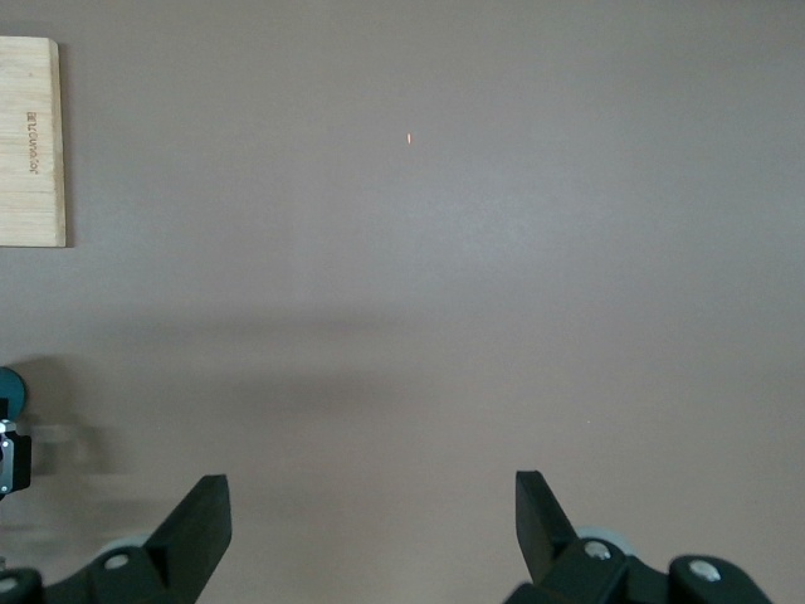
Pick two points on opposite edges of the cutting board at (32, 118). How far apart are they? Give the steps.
True span: about 23.2 cm
Opposite edges: (32, 38), (32, 246)
Apparent span = 246 - 38 = 208 px
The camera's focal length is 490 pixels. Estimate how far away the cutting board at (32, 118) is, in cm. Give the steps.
Depth = focal length * true span / apparent span = 490 * 23.2 / 208 = 54.7 cm
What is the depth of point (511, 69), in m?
0.56
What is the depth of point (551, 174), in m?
0.57
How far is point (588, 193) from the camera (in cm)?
57.3
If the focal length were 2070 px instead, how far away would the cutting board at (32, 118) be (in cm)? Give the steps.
Depth = focal length * true span / apparent span = 2070 * 23.2 / 208 = 230.9 cm
